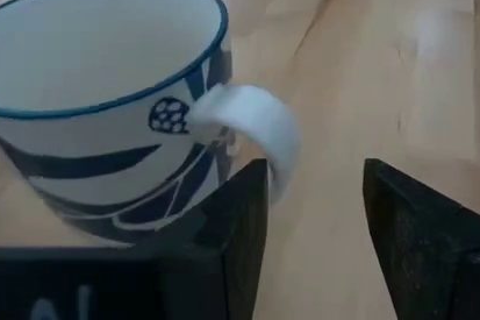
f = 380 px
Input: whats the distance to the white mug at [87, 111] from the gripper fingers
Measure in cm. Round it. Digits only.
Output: 7
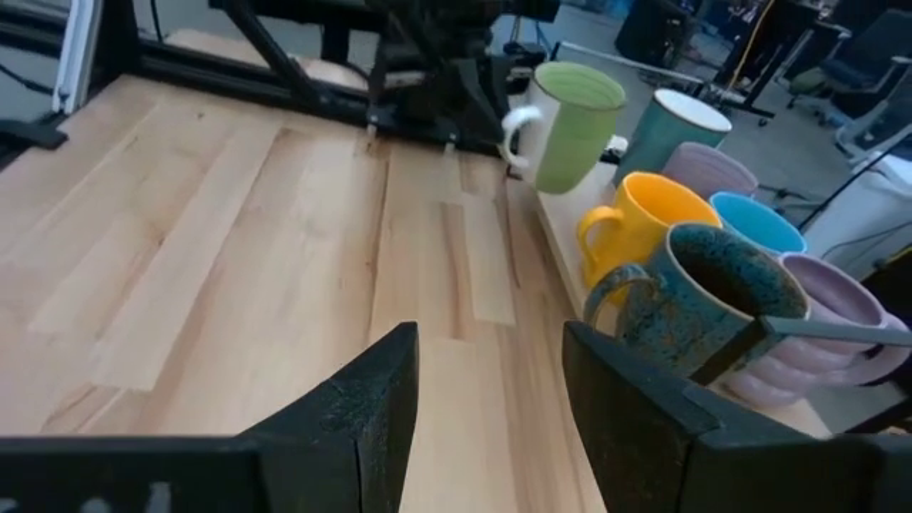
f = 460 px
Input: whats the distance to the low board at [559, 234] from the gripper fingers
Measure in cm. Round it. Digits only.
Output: 40
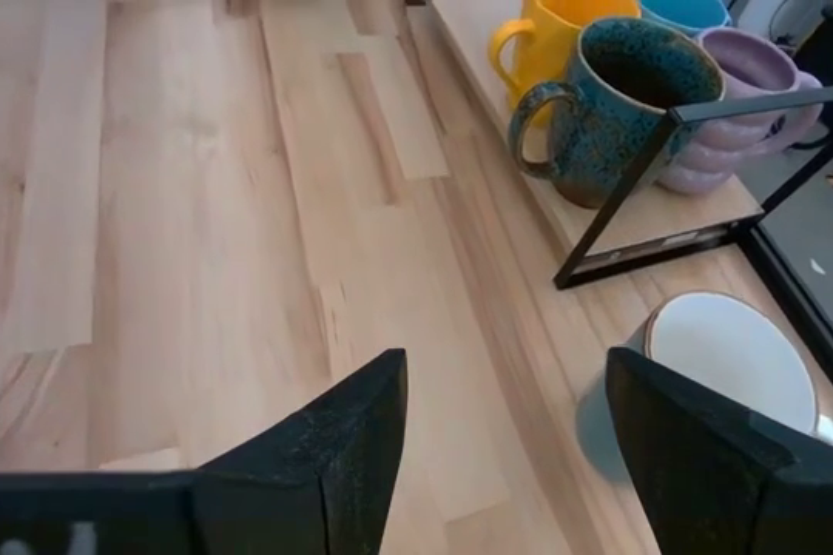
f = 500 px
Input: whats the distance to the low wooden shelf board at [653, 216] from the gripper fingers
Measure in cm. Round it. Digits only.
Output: 34
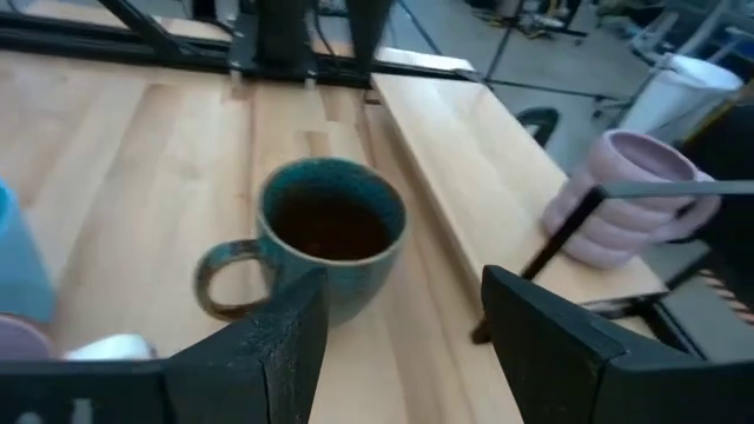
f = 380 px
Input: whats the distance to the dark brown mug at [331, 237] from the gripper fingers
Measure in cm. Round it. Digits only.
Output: 20
